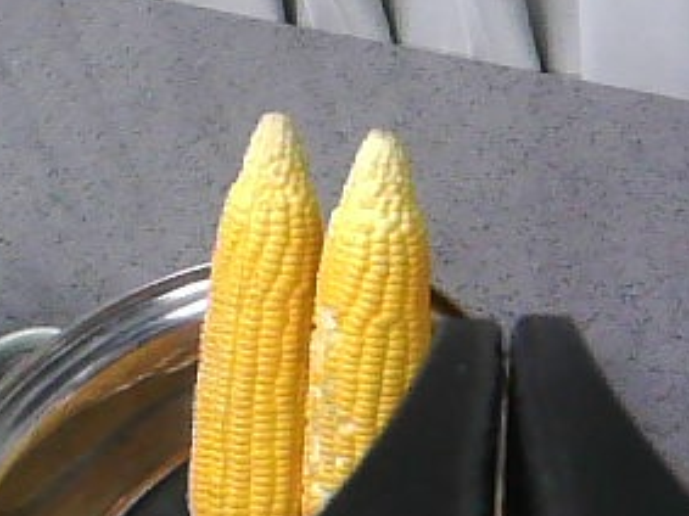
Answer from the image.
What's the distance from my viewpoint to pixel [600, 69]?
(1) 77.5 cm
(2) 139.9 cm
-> 1
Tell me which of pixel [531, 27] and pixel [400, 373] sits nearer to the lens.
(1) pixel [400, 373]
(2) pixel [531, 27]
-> 1
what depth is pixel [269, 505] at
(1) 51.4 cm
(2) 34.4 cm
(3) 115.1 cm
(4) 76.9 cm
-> 1
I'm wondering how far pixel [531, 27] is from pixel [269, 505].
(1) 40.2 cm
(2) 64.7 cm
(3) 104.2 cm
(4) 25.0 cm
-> 1
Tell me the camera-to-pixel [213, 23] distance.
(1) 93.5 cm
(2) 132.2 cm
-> 1
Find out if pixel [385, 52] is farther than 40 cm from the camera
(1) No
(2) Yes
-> 2
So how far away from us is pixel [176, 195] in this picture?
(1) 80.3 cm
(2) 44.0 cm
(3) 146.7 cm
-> 1
